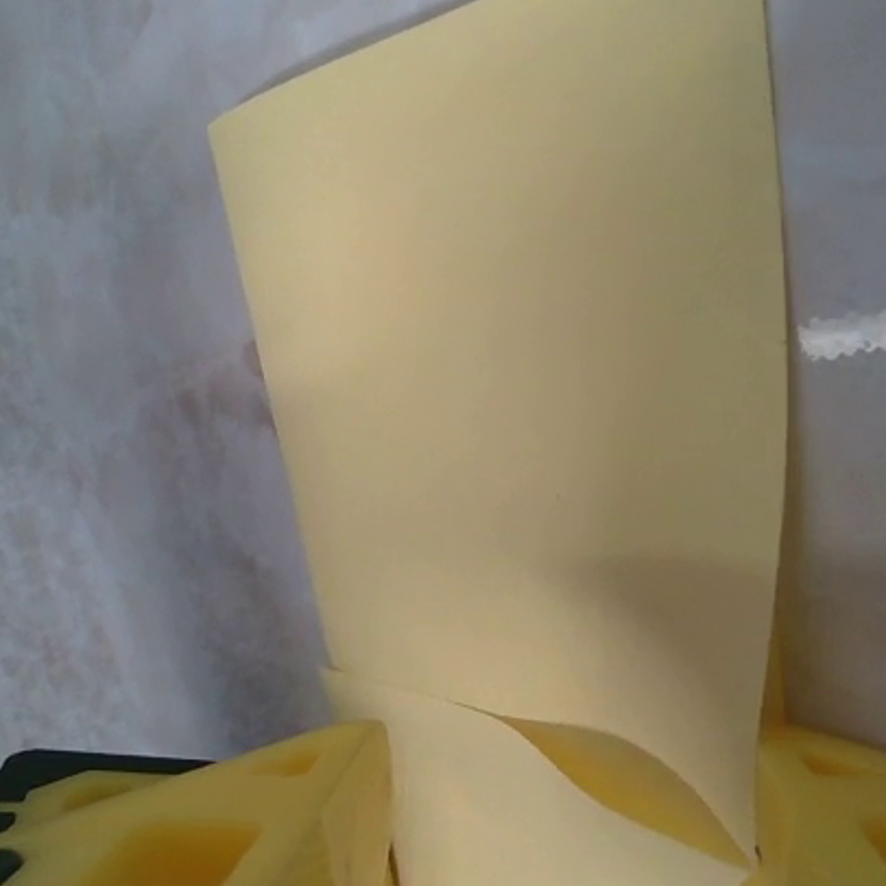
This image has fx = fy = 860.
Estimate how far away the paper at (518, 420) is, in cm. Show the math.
Physical span ≈ 10.0 cm
Edge pixels: (481, 1), (551, 776)
Span in pixels = √((551 − 481)² + (776 − 1)²) = 778 px
Depth = focal length × physical span ÷ span in pixels = 860 × 10.0 ÷ 778 = 11.1 cm
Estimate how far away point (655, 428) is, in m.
0.094
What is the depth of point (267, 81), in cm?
13.4
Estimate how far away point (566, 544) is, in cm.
10.7
